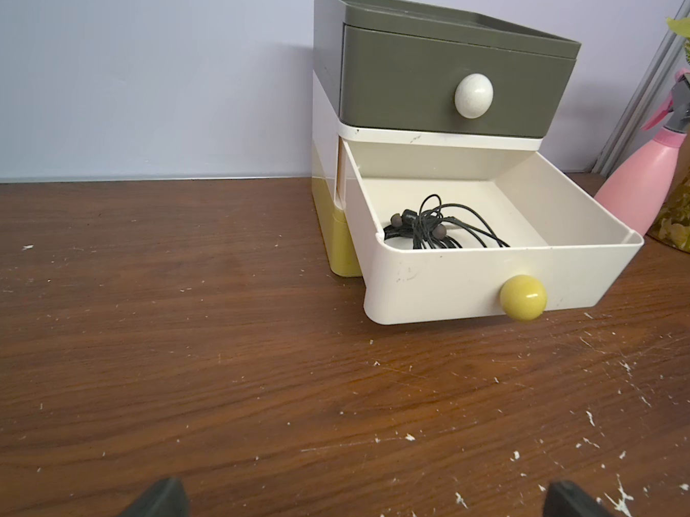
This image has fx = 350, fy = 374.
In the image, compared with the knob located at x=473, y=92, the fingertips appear lower.
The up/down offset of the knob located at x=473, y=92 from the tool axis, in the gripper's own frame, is 3.8 inches up.
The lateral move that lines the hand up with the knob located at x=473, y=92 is 3.0 inches right.
